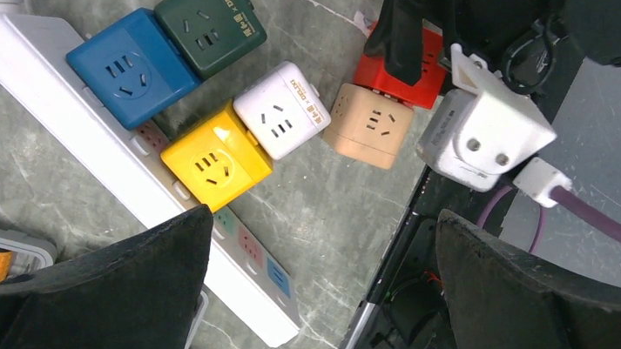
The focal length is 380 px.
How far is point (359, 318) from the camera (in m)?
0.433
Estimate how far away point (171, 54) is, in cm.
24.6
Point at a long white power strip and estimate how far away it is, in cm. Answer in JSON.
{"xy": [21, 43], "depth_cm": 21.1}
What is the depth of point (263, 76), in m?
0.299
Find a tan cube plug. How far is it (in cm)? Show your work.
Location: (364, 133)
Edge pixels: (354, 158), (379, 95)
Size in pixels = √((379 − 354)² + (158 − 95)²) = 68 px
Actual size ≈ 5.6 cm
Distance = focal length × actual size / size in pixels = 380 × 5.6 / 68 = 31.3 cm
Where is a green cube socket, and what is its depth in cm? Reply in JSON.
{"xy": [205, 16], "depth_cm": 25.4}
